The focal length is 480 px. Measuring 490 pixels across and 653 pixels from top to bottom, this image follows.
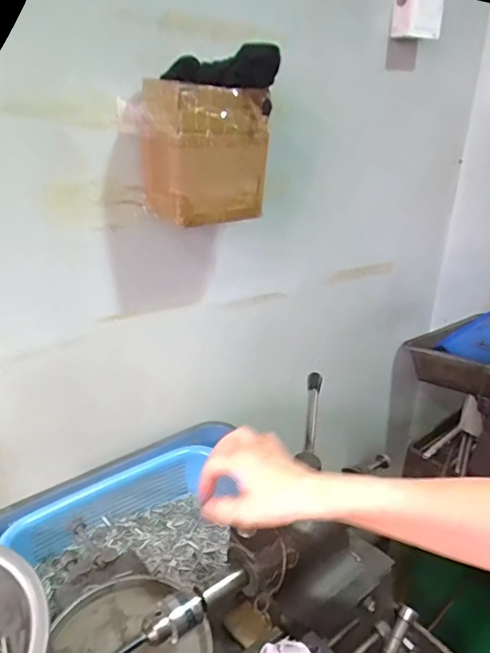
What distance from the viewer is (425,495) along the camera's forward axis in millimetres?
376

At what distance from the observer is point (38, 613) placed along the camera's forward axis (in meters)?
0.294

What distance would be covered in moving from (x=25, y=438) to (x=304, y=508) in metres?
0.541

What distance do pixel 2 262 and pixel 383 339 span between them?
1112 mm

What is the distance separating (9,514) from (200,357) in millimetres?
523

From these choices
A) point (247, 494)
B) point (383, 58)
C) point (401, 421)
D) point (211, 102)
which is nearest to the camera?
point (247, 494)

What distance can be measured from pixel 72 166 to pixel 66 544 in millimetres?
518

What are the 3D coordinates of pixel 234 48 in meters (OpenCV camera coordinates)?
(-0.015, -0.371, 0.637)

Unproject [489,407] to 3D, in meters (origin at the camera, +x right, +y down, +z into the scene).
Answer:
(0.412, 0.136, 0.804)

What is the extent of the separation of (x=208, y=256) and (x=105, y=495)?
0.427m

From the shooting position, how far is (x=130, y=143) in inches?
26.58

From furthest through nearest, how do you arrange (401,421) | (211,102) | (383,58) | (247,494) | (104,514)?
(401,421) → (383,58) → (104,514) → (211,102) → (247,494)

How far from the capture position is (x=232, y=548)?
0.448m

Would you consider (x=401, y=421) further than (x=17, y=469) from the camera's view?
Yes

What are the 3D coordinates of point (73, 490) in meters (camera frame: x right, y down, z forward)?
(-0.250, 0.239, 0.691)

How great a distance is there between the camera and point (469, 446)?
1.003m

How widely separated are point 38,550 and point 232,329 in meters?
0.563

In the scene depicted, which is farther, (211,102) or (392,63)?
(392,63)

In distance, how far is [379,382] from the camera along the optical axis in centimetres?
154.0

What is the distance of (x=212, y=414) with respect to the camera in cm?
111.1

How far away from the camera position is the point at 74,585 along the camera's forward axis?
494 millimetres

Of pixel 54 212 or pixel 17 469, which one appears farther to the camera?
pixel 17 469

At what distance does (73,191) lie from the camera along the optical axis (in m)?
0.649
